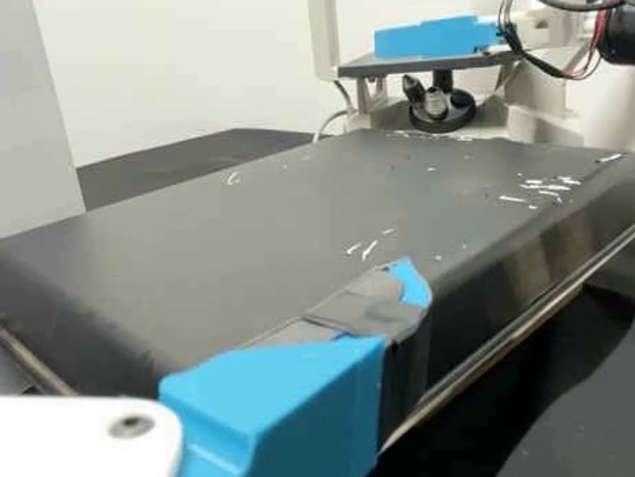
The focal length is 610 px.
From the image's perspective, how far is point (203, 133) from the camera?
52.01 inches

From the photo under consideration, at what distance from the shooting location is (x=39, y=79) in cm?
40.3

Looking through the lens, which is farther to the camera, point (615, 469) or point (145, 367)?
point (615, 469)

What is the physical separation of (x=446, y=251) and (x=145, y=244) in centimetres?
16.4

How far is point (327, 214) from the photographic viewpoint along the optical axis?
0.357 meters

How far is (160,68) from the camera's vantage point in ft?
4.016

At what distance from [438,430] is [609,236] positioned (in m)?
0.158

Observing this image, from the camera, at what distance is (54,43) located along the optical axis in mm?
1077

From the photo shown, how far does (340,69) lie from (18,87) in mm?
327

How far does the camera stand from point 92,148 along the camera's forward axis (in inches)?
46.00

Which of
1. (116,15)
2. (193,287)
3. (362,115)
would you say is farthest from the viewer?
(116,15)

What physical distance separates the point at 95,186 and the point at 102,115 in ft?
0.750

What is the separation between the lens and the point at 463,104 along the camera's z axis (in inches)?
25.15

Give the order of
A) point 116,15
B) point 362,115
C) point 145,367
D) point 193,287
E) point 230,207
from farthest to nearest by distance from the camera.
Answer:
point 116,15 → point 362,115 → point 230,207 → point 193,287 → point 145,367

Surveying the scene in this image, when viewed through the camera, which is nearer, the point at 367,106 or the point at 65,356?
the point at 65,356

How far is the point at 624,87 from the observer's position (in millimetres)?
715

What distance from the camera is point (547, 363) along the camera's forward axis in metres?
0.385

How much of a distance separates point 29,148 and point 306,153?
0.207m

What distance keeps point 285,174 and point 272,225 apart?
0.111 metres

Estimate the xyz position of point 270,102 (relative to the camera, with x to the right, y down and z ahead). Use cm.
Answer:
(-9.6, -27.9, 124.5)

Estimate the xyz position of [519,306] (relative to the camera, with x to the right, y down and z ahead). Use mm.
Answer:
(101, 34, 309)

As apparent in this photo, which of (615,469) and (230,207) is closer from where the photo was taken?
(615,469)

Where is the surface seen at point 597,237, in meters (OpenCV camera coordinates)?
(0.165, -0.001, 0.366)
